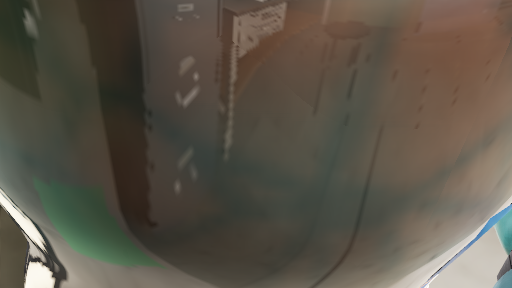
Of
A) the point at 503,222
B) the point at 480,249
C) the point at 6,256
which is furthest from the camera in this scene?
the point at 480,249

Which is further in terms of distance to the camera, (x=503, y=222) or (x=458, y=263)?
(x=458, y=263)

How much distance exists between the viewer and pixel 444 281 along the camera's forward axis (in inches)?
5.89

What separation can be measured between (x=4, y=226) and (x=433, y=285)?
13.5 centimetres

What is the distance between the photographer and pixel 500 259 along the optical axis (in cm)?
15.9

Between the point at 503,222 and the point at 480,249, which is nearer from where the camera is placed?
the point at 503,222

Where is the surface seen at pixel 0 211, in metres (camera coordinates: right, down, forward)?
(-0.082, 0.022, 0.154)

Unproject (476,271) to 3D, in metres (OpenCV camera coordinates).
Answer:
(0.071, 0.041, 0.154)

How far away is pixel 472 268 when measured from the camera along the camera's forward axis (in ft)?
0.508

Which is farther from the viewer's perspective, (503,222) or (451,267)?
(451,267)

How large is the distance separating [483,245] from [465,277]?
1.8cm

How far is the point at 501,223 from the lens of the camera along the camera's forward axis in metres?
0.093

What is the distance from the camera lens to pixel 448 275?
0.497 feet

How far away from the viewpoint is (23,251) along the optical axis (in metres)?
0.143

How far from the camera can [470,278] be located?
15.1 cm

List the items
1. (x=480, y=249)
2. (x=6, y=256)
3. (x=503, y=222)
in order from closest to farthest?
(x=503, y=222) < (x=6, y=256) < (x=480, y=249)

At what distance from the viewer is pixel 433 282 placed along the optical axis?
14.9 cm

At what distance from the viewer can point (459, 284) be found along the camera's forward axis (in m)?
0.149

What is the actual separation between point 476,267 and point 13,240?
146mm

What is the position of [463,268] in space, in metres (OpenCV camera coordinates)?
(0.067, 0.040, 0.154)

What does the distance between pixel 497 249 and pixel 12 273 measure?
6.04 inches
